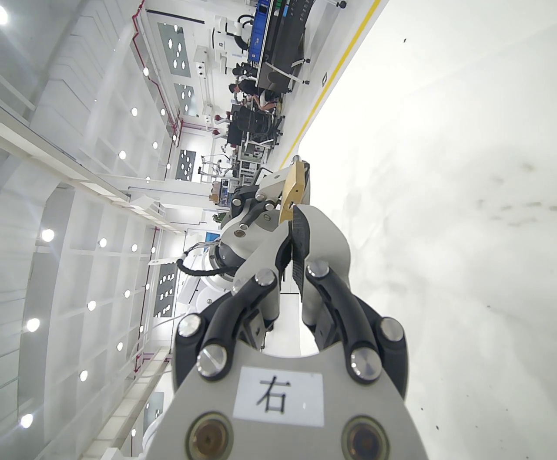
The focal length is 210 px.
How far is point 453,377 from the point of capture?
0.556 feet

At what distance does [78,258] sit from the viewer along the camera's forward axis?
3.258 meters

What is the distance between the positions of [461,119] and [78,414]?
5.963 meters

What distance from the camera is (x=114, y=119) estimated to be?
380.0 cm

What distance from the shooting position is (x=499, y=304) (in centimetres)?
14.3

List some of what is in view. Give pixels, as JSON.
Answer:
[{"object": "brass block", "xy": [295, 187]}]

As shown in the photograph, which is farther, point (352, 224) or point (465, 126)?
point (352, 224)

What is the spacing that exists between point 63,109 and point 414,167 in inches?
168.48

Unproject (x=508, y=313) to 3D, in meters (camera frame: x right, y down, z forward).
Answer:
(0.161, 0.069, 0.136)

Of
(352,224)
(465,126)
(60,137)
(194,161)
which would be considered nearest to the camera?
(465,126)

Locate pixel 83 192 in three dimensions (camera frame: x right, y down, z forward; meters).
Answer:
(-3.378, -0.419, 3.288)

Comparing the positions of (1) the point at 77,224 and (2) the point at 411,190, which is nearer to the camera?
(2) the point at 411,190

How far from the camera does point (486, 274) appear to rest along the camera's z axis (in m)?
0.154

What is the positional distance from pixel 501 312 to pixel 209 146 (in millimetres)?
7131

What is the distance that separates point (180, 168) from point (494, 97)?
698.3cm

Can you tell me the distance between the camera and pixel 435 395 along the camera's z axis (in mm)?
183

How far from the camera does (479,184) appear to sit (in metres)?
0.162

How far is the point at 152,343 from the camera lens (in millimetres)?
5527
